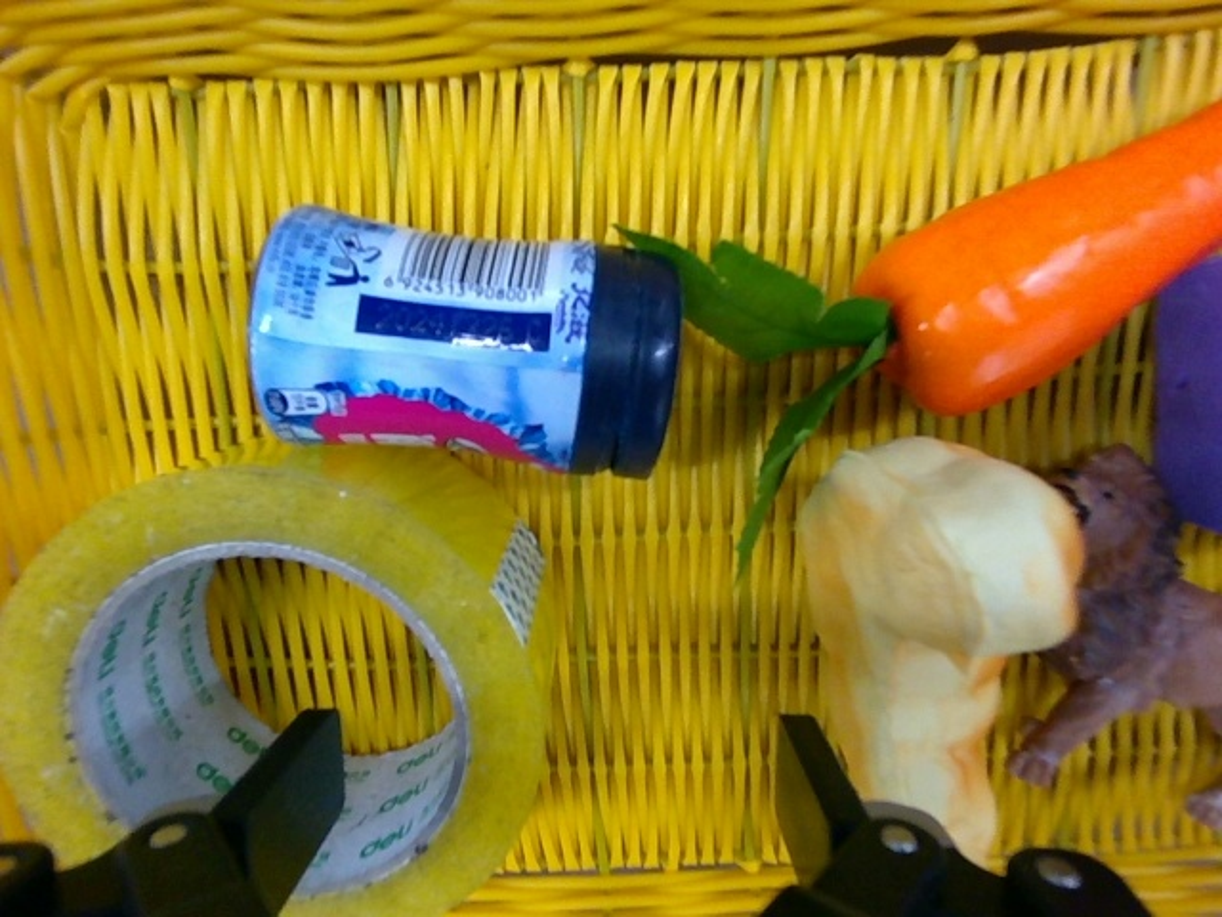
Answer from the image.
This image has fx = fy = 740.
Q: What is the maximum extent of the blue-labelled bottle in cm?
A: 7.6cm
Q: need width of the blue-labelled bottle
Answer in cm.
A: 4.1cm
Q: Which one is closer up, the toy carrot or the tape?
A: the toy carrot
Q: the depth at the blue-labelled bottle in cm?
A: 13.4cm
